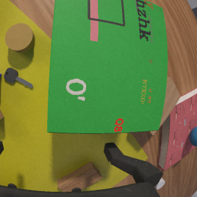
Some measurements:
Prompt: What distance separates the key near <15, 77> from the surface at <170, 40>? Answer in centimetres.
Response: About 27.9 centimeters

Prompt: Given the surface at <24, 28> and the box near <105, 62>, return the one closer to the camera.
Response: The box near <105, 62>

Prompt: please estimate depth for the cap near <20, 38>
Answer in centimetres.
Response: About 12.5 centimeters

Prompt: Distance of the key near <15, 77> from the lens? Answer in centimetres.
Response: About 14.4 centimeters

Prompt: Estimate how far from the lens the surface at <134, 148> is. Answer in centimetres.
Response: About 22.4 centimeters

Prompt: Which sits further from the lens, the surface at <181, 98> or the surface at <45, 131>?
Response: The surface at <181, 98>

